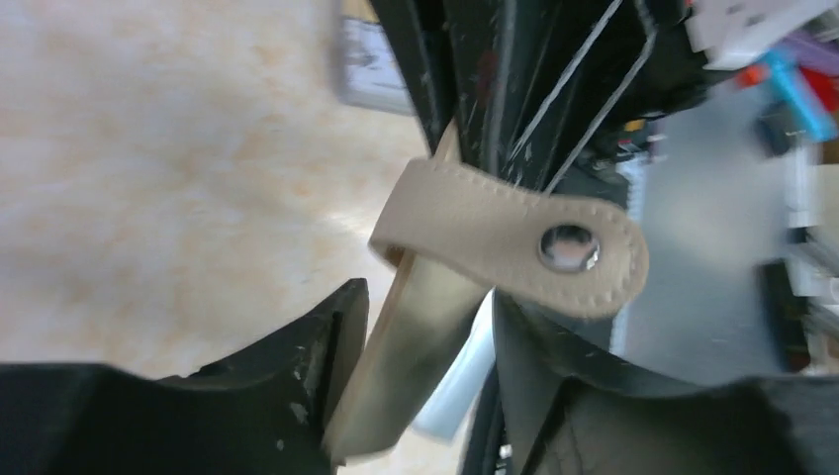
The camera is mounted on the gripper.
Question: Must the jaws be moved left so they line up with the snap strap at column 494, row 228?
Answer: No.

Question: How far away does the snap strap at column 494, row 228 sit from the point where this was shot? Roughly is fine.
Answer: About 0.08 m.

